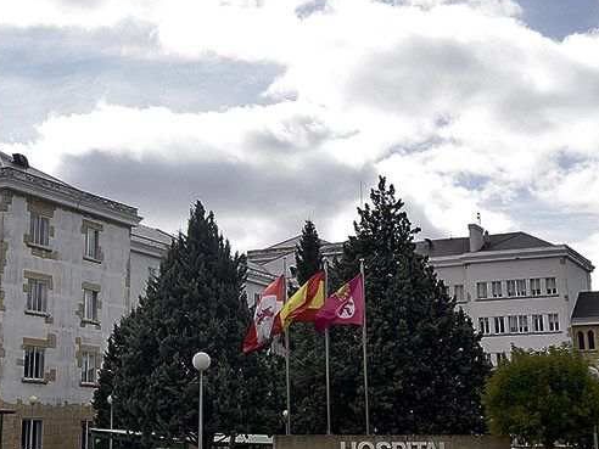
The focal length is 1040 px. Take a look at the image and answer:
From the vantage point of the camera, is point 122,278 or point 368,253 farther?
point 122,278

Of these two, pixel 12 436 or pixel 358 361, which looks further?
pixel 12 436

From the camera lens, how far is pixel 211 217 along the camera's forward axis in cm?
3639

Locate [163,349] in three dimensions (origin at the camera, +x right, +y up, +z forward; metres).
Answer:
(-4.46, -4.11, 33.94)

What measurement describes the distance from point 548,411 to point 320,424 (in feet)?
38.4

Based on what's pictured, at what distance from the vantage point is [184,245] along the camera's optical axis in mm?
35866

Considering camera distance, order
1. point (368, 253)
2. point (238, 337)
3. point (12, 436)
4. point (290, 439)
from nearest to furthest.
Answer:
point (290, 439)
point (238, 337)
point (368, 253)
point (12, 436)

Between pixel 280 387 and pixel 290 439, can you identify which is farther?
pixel 280 387

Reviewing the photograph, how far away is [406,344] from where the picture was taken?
39294 mm

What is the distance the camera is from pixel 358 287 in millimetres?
32134

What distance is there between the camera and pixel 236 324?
1388 inches

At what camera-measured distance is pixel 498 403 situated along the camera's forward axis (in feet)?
96.2

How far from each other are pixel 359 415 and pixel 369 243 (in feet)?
23.8

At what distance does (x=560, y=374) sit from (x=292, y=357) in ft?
41.9

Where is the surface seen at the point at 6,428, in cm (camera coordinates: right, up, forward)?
(-1505, -1051, 5285)

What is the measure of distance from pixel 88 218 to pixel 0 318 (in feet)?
31.0

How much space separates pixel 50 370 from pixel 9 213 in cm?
901

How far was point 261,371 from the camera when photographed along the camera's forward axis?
35.2 meters

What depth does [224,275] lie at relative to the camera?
118 feet

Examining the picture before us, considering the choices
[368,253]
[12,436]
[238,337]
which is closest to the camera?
[238,337]

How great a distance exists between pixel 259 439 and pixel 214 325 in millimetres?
13886

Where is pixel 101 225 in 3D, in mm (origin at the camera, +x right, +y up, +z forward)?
(-11731, -80, 60966)

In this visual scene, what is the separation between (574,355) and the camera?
30020 mm
